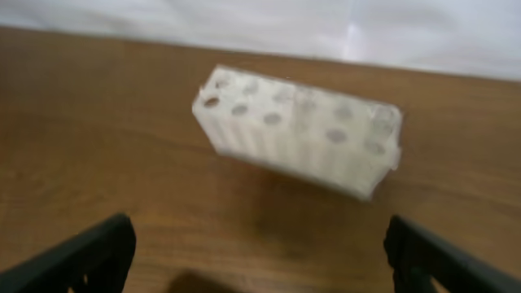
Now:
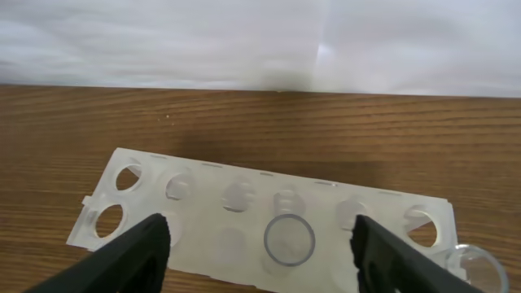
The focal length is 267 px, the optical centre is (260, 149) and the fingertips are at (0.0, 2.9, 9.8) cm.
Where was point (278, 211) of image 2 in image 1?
[301, 105]
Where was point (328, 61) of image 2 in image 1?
[355, 38]
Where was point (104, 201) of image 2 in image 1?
[210, 93]
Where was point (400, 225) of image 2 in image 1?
[370, 121]
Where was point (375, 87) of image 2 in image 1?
[389, 61]
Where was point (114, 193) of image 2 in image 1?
[215, 90]
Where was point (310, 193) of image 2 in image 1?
[321, 98]
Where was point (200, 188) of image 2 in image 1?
[261, 92]
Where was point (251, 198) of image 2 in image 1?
[288, 99]
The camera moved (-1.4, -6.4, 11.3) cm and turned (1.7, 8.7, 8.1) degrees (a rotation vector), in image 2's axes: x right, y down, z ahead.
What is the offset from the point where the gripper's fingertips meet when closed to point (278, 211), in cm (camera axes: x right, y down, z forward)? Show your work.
In image 1: (301, 105)
Lens distortion: small
With the camera's turn undone = (301, 105) rotated by (-1.7, -8.7, -8.1) degrees = (254, 111)
Shift in y = 111 - 211 = -100 px
Pixels from centre = 111 - 149 = -38 px
Depth = (focal length * move down - pixels from centre * move ahead) / shift = (267 * (-6.4) - (-38) * 11.3) / (-100) = (-1708.8 - (-429.4)) / (-100) = -1279.4 / (-100) = 12.8 cm
Right of the camera = (x - centre x) * depth / focal length = (278 - 260) * 12.8 / 267 = 0.9 cm
Down from the camera = (y - centre y) * depth / focal length = (211 - 149) * 12.8 / 267 = 3.0 cm
From the fingertips = (right, down, depth) - fingertips = (0.9, 3.0, 12.8) - (0.0, 2.9, 9.8) = (0.9, 0.1, 3.0) cm
Between the fingers? no
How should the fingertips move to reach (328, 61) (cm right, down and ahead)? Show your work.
In image 1: (355, 38)
Lens distortion: small
With the camera's turn undone = (355, 38) rotated by (-1.7, -8.7, -8.1) degrees = (296, 42)
Shift in x = 296 - 328 = -32 px
Pixels from centre = 296 - 260 = 36 px
Depth = (focal length * move right - pixels from centre * move ahead) / shift = (267 * (-1.4) - 36 * 11.3) / (-32) = (-373.8 - 406.8) / (-32) = -780.6 / (-32) = 24.4 cm
Right of the camera = (x - centre x) * depth / focal length = (328 - 260) * 24.4 / 267 = 6.2 cm
Down from the camera = (y - centre y) * depth / focal length = (61 - 149) * 24.4 / 267 = -8.0 cm
From the fingertips = (right, down, depth) - fingertips = (6.2, -8.0, 24.4) - (0.0, 2.9, 9.8) = (6.2, -10.9, 14.6) cm
Between the fingers? no
